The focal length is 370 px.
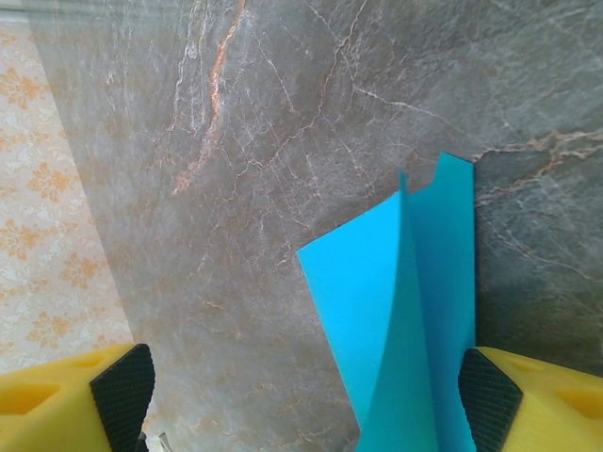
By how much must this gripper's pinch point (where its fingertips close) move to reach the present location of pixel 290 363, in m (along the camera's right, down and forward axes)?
(-0.008, 0.037, 0.094)

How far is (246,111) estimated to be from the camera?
6.06 inches

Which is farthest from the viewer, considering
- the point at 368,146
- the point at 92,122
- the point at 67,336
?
the point at 67,336

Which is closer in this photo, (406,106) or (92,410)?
(92,410)

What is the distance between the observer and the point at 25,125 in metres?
0.542

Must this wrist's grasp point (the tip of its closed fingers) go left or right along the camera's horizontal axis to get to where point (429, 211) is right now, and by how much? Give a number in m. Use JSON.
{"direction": "right", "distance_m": 0.033}

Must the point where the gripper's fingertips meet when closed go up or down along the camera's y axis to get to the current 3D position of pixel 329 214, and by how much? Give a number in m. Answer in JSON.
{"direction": "up", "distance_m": 0.038}

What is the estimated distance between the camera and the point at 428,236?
101mm

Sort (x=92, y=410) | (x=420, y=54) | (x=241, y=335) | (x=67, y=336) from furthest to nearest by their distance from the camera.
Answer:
1. (x=67, y=336)
2. (x=241, y=335)
3. (x=420, y=54)
4. (x=92, y=410)

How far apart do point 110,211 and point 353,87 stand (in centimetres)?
39.6

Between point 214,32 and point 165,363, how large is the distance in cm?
38.7

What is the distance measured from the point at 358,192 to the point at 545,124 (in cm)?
5.5

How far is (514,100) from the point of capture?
0.252ft

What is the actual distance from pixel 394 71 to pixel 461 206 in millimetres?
39

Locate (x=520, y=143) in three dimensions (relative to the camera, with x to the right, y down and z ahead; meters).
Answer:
(0.046, -0.017, 0.078)

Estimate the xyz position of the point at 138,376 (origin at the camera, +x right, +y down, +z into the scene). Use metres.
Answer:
(-0.040, 0.036, 0.087)

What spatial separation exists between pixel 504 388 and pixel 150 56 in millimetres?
233

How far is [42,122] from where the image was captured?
1.818 feet

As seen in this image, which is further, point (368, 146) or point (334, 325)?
point (334, 325)

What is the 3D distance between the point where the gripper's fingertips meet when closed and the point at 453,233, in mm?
50

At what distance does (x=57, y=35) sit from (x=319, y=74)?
0.401 metres

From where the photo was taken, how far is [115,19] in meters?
0.241

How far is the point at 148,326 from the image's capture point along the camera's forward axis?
0.440m

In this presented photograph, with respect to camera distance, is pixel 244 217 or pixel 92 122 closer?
pixel 244 217

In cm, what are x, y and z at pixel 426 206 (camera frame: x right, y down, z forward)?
(3.3, -0.4, 9.9)

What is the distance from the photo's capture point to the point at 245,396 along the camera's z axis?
0.827ft

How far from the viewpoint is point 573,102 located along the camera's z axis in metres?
0.069
